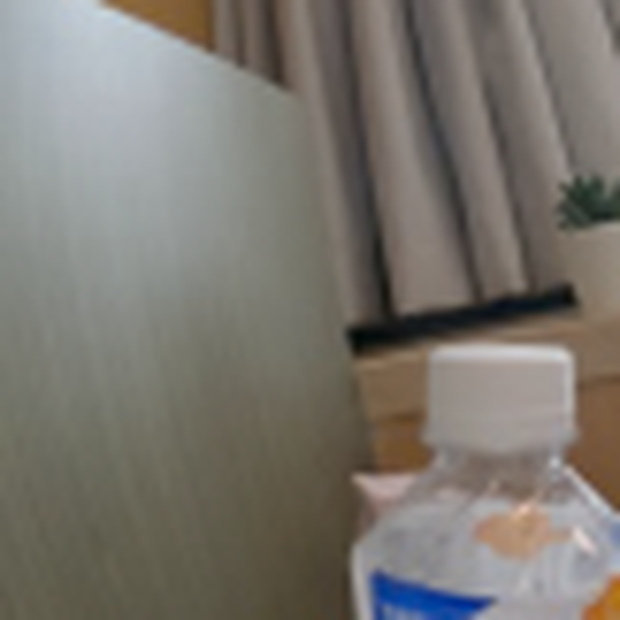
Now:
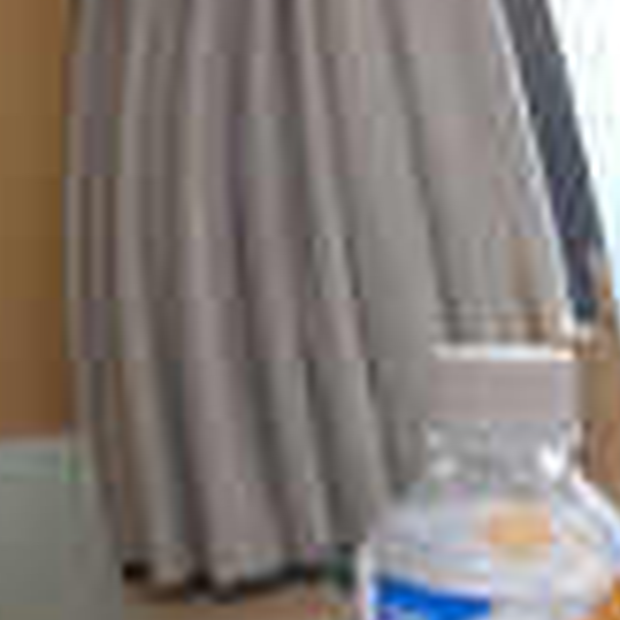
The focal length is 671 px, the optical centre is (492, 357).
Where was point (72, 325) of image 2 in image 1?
hidden
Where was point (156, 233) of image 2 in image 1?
[325, 2]
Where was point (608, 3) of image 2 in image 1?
out of view
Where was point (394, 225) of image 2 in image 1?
out of view
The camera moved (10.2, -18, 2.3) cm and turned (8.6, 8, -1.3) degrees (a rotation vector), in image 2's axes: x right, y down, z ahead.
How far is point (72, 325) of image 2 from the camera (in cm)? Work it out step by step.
Same point in image 1: hidden, so can't triangulate
Estimated depth ≈ 76.6 cm
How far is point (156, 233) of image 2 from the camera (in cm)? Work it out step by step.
Same point in image 1: (325, 2)
Lens distortion: too large to triangulate
Estimated depth ≈ 71.6 cm
